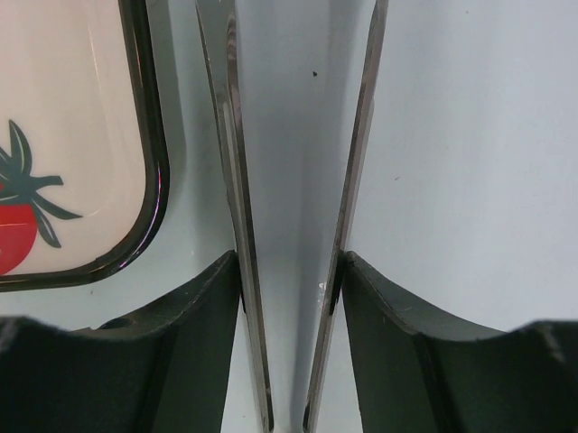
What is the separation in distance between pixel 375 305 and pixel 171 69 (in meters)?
0.110

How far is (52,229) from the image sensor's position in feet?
0.453

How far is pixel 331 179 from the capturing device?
0.149m

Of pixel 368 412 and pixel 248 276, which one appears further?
pixel 248 276

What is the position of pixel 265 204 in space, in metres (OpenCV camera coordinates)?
(-0.011, -0.006, 0.149)

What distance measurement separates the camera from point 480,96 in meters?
0.145

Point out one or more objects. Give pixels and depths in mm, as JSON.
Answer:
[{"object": "tong blades", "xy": [228, 180], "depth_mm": 144}]

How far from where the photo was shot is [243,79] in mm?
134

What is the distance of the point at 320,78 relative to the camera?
13.6cm

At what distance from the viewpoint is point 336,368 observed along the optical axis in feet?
0.581

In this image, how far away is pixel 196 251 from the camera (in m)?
0.152

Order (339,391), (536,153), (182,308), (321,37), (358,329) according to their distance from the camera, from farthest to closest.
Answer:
(339,391) > (536,153) > (321,37) > (358,329) > (182,308)

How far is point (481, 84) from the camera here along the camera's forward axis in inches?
5.63

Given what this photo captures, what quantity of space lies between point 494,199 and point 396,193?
47mm

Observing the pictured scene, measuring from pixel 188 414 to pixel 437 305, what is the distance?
13.3 cm

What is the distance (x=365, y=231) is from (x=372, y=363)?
0.072 m

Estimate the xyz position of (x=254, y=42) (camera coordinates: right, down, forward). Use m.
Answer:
(-0.014, -0.066, 0.131)

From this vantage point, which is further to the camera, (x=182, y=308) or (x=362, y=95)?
(x=362, y=95)
